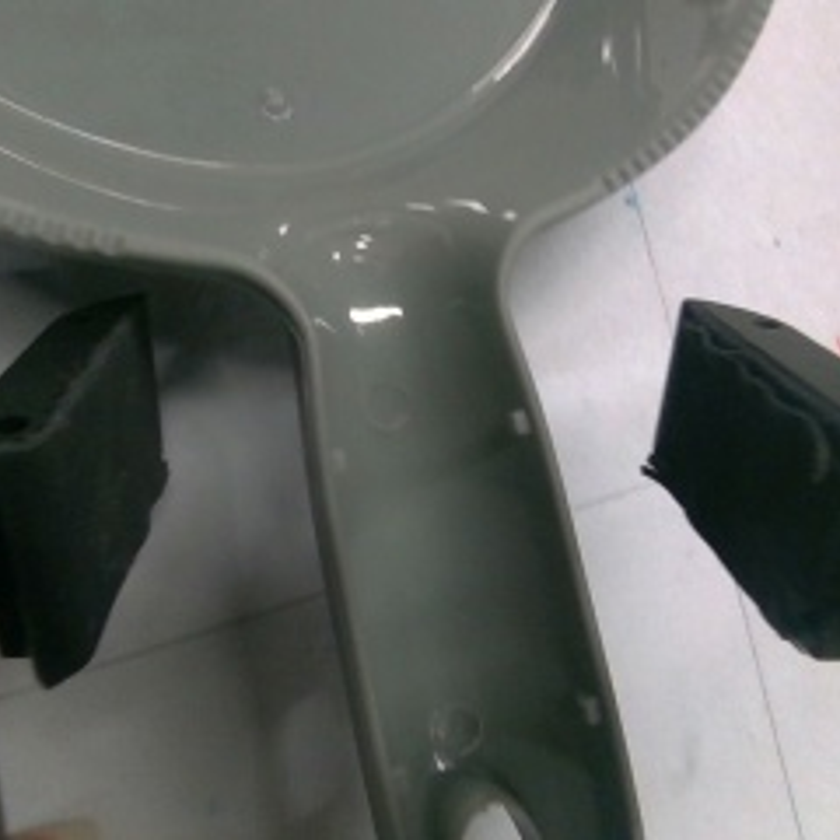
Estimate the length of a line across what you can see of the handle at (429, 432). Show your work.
Real size ≈ 7.6 cm
Opposite edges: (387, 215), (501, 796)
Size in the image = √((501 − 387)² + (796 − 215)²) = 592 px
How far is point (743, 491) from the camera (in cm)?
8.9
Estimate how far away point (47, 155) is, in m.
0.099
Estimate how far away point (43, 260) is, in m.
0.108
